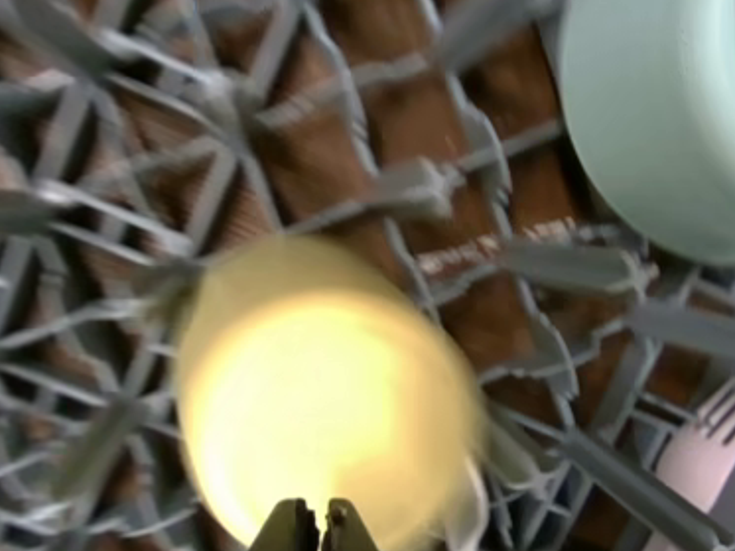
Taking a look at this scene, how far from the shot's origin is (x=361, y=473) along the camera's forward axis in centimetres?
12.0

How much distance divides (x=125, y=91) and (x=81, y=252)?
5.7 cm

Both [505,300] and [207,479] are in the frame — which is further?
[505,300]

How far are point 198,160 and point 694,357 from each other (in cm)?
19.8

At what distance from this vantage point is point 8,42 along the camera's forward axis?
0.210m

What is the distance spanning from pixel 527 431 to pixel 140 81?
0.603 feet

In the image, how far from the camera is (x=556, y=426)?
0.240 meters

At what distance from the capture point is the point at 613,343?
0.816ft

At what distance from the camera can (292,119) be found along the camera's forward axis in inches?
8.69

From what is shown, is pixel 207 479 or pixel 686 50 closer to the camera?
pixel 207 479

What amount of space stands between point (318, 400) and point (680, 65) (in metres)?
0.116

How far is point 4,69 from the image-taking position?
20.9 centimetres

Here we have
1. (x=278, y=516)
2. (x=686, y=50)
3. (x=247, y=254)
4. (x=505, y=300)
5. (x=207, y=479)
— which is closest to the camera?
(x=278, y=516)

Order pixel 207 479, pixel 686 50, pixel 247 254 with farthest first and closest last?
pixel 247 254, pixel 686 50, pixel 207 479

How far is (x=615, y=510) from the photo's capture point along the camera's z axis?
25.2 centimetres

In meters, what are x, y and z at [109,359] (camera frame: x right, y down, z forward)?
(-0.089, 0.029, 0.214)

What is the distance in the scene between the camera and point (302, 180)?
225mm

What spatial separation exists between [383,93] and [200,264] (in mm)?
86

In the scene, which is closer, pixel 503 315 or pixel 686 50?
pixel 686 50

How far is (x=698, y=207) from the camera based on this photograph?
6.69 inches

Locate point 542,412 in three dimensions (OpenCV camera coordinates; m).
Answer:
(0.064, 0.051, 0.240)

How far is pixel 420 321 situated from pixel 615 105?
0.293 feet

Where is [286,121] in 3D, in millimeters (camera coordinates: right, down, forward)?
(-28, -53, 220)
